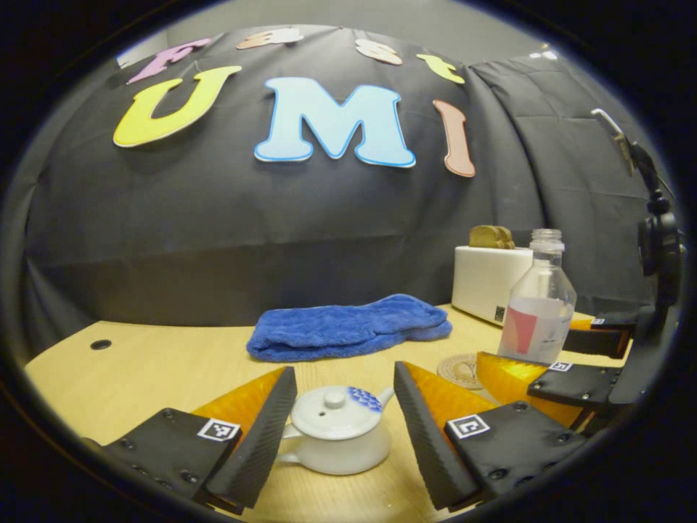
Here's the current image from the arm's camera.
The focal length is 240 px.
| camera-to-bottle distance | 0.120 metres |
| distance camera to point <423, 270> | 0.540 metres |
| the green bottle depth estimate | Not in frame |
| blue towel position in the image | <348, 328> |
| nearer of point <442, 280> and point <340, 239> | Point <340, 239> |
